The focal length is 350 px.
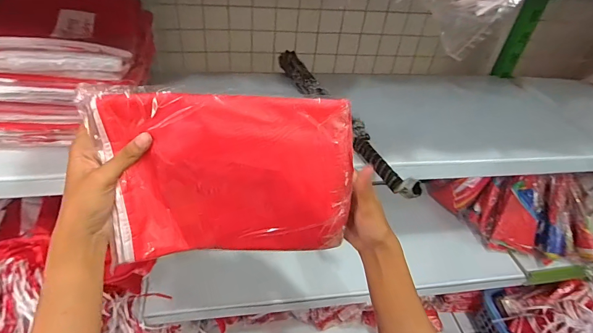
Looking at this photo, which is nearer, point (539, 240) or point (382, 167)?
point (382, 167)

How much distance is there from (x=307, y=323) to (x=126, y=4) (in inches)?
35.88

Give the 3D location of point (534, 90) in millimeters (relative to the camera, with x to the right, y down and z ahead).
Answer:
(547, -175, 802)

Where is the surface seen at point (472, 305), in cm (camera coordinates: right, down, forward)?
(53.1, 41.9, 105.5)

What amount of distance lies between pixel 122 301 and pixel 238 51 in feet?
1.86

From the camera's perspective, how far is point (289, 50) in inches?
31.00

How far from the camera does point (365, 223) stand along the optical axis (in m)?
0.37

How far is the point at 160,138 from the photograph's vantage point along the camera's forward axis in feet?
1.11

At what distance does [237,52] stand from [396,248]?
56.8 centimetres

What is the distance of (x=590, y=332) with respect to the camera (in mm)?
774

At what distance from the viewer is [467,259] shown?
2.912ft

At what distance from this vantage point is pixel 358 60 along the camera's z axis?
836 mm

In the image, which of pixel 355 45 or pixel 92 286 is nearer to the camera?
pixel 92 286

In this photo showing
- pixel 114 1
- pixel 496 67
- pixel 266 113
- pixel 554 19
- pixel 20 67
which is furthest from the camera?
pixel 554 19

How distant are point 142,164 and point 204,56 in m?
0.49

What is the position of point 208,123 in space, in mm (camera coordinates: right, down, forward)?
(-85, -41, 331)

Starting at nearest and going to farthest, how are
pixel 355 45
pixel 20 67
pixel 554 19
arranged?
pixel 20 67, pixel 355 45, pixel 554 19

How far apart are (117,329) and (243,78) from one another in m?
0.56

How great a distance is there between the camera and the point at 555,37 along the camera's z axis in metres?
1.04

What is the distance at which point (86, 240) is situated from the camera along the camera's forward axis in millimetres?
328

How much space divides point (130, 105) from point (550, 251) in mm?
939

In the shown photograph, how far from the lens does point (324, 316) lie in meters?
0.99

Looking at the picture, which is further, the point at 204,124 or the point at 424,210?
the point at 424,210
